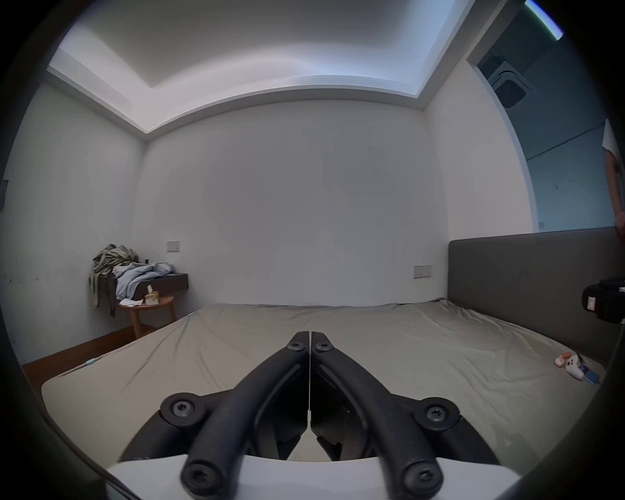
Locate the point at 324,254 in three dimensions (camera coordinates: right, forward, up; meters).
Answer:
(0.089, 1.376, -0.027)

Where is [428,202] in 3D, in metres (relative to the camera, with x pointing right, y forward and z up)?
(0.982, 1.340, 0.410)

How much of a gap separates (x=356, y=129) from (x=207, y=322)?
187.5 cm

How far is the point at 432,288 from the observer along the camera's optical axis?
4.373 ft

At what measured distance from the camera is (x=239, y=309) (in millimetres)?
1280

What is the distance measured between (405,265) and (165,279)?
187.0 cm

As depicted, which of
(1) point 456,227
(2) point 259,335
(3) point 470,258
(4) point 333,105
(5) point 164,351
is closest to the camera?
(5) point 164,351

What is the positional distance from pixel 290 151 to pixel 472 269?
1.665m

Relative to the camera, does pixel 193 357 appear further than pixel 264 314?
No

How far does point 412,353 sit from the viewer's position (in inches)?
24.92

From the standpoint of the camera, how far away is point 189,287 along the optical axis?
56.14 inches

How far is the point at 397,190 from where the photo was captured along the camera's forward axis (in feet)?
4.446

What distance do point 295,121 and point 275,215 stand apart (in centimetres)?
89.9

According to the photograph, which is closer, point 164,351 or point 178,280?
point 164,351

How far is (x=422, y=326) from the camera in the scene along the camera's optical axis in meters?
0.880

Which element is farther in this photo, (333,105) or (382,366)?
(333,105)

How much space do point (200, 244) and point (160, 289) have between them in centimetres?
52.3

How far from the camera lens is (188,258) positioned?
1.426 metres

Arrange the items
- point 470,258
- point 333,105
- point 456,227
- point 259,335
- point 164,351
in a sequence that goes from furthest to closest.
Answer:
point 333,105
point 456,227
point 470,258
point 259,335
point 164,351

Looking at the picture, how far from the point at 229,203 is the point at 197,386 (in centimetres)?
133.4

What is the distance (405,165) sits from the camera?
4.437 feet

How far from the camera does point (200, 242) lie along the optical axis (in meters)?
1.420

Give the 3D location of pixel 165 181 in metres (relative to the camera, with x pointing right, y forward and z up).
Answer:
(-1.537, 1.445, 0.723)
